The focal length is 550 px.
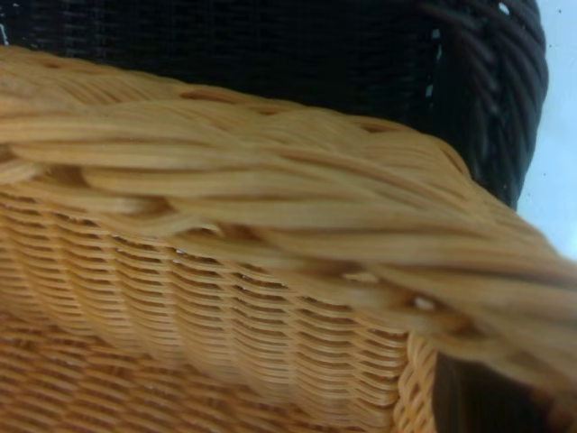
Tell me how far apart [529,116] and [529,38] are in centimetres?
1.8

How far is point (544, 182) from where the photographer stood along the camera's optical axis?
0.909ft

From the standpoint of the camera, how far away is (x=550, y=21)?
9.37 inches

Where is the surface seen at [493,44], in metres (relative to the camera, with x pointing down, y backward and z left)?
(-0.040, -0.125, -0.047)

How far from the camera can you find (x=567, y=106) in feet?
0.83

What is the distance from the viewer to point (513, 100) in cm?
12.9

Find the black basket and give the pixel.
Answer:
[271,46]

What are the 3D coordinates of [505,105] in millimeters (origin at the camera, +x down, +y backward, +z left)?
(-27, -131, -52)

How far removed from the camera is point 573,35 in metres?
0.24

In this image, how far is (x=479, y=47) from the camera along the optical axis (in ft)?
0.41

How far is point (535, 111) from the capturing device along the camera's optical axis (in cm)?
13.0

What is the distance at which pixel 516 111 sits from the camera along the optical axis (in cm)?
13.0
